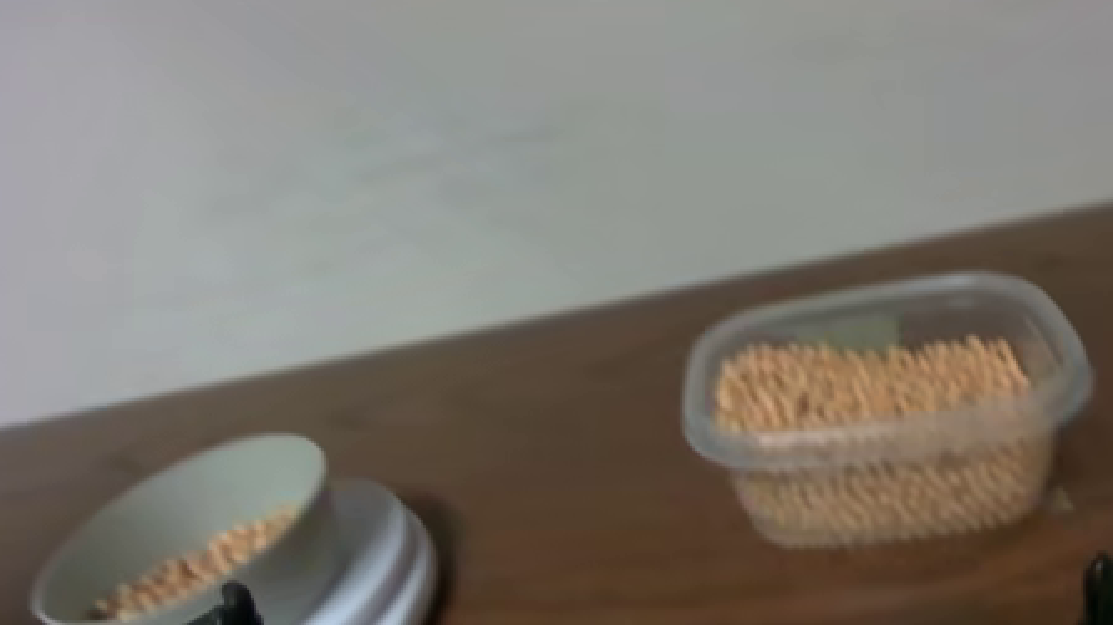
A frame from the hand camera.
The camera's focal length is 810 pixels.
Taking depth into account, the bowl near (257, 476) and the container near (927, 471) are 312 mm apart.
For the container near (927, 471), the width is 152 mm.
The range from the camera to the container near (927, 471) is 316 mm.
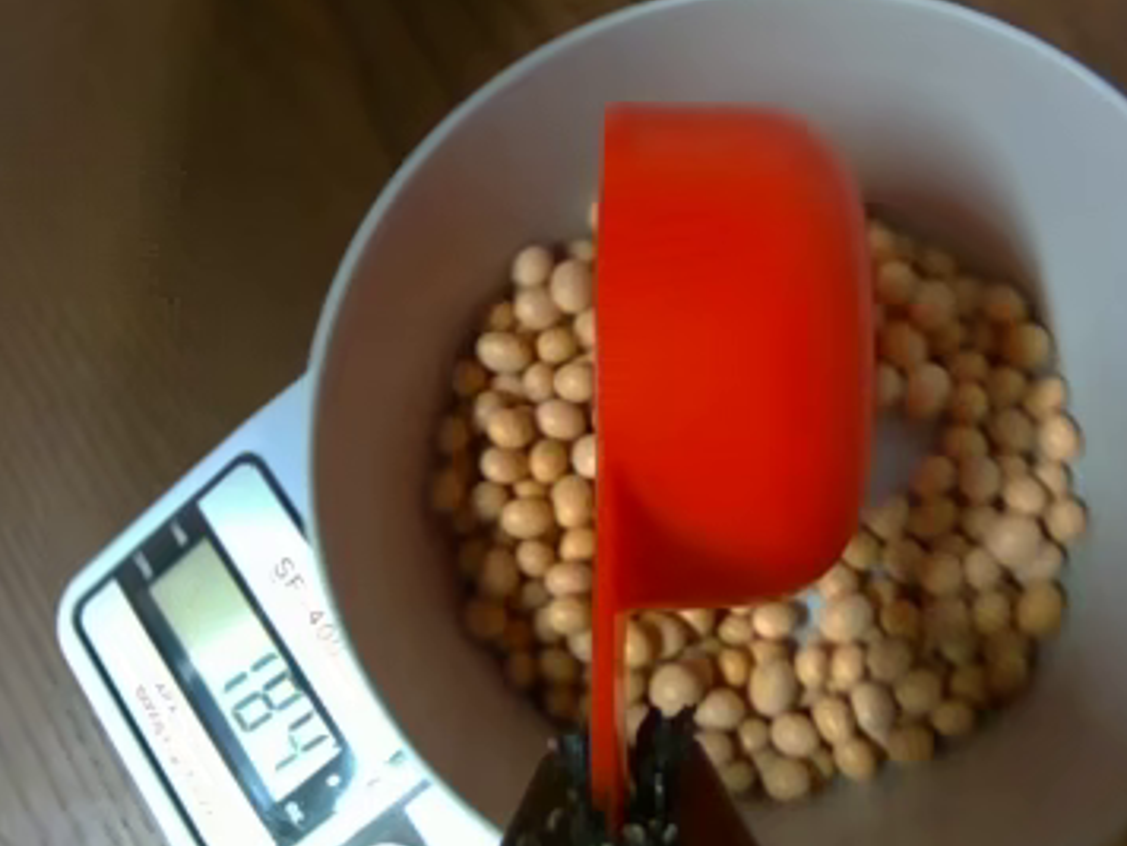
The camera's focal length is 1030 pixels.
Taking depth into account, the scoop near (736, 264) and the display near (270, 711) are 141 mm apart.
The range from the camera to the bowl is 144 mm.
